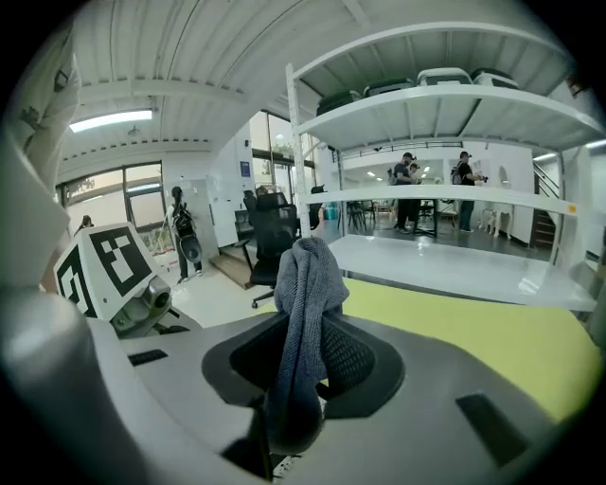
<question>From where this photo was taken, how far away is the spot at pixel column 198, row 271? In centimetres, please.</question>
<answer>approx. 235.3 cm</answer>
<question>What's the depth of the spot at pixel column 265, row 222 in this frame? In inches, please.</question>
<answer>approx. 59.5 in</answer>
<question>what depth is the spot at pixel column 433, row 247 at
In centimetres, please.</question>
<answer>approx. 78.9 cm</answer>
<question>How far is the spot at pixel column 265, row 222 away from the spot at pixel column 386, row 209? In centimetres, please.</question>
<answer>approx. 445.3 cm</answer>
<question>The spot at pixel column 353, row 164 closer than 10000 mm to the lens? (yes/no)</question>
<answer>yes</answer>
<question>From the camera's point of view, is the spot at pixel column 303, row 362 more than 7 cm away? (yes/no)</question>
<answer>yes</answer>
